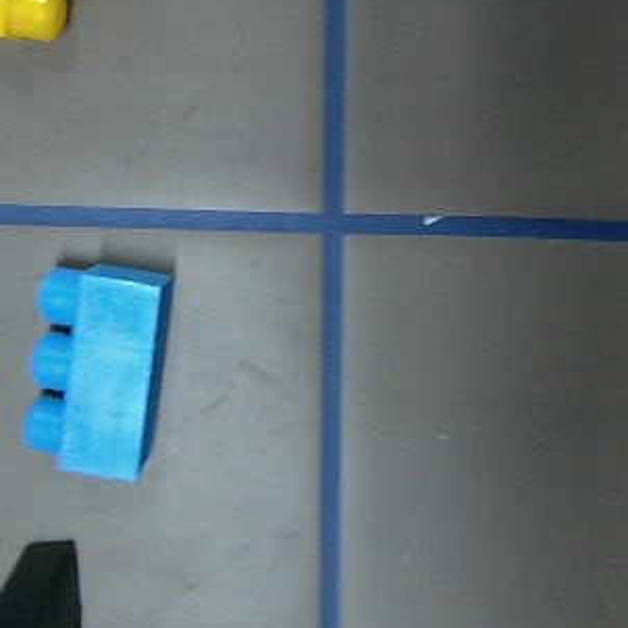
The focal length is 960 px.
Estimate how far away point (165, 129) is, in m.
0.466
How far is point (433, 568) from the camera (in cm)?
48.5
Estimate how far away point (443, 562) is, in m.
0.485
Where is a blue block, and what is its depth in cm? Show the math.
Pixel: (102, 356)
Edge pixels: (81, 472), (108, 266)
Apparent size = √((108 - 81)² + (472 - 266)²) = 208 px
Real size ≈ 9.8 cm
Depth = focal length · real size / apparent size = 960 · 9.8 / 208 = 45.2 cm
